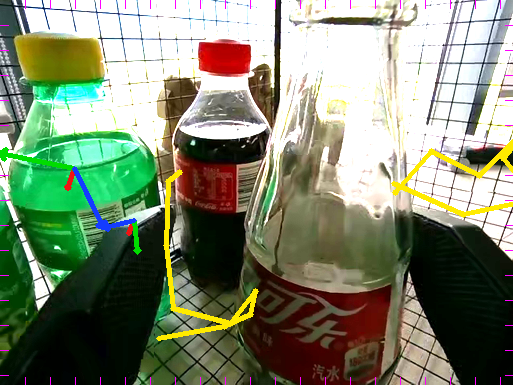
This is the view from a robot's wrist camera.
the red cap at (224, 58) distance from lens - 169 mm.
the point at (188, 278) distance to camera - 236 mm.
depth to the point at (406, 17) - 76 mm.
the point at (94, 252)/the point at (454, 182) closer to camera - The point at (94, 252).
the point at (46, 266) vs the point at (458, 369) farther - The point at (46, 266).
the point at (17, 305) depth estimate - 123 mm.
